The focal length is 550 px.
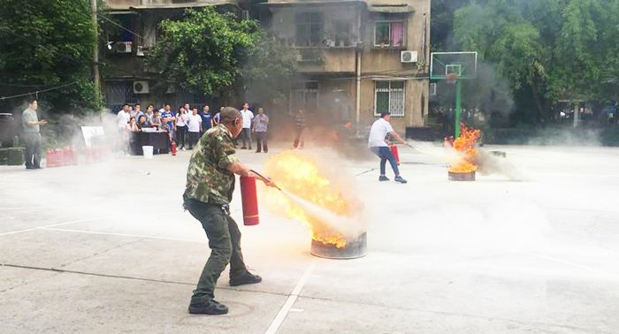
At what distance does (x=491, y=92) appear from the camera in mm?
27625

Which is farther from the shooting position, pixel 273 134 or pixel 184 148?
pixel 273 134

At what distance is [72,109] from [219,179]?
18.5 metres

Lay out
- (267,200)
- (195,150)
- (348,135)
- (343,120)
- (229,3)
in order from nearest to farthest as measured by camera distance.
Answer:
(195,150) → (267,200) → (348,135) → (343,120) → (229,3)

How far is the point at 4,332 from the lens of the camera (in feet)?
12.5

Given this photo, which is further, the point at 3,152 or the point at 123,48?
the point at 123,48

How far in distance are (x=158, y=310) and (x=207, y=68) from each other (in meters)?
20.1

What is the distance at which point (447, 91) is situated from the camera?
30.4 meters

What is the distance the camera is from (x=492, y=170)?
1234 cm

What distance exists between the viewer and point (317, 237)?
19.0 ft

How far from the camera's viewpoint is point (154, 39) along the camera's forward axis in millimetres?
27047

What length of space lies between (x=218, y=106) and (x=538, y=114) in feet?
56.3

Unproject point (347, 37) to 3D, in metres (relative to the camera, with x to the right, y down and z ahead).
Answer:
(1.83, -6.15, 25.94)

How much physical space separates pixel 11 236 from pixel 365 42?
2164cm

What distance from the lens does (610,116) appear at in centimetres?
3094

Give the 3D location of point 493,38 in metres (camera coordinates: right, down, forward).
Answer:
(8.22, -5.73, 24.36)

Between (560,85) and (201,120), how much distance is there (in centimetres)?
1636

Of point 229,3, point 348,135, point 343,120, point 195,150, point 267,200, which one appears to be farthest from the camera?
point 229,3

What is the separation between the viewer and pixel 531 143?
88.7 feet

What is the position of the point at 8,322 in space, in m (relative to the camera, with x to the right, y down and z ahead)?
(-2.19, 1.14, 3.98)

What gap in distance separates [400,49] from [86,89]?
14.1 meters

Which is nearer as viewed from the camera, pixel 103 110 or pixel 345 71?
pixel 103 110

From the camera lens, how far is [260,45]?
2373 centimetres
